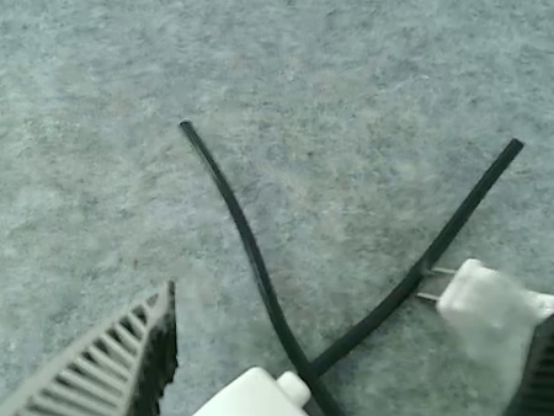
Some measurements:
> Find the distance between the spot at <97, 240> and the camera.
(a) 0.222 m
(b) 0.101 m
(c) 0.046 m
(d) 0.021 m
(a) 0.222 m
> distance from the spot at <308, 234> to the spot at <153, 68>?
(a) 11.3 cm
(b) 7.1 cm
(a) 11.3 cm
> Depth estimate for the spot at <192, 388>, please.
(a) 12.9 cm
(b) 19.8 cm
(b) 19.8 cm
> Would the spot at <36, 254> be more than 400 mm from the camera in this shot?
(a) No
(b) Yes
(a) No
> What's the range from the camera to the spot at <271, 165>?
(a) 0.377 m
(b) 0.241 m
(b) 0.241 m
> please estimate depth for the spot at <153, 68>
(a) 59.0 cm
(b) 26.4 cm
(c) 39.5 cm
(b) 26.4 cm
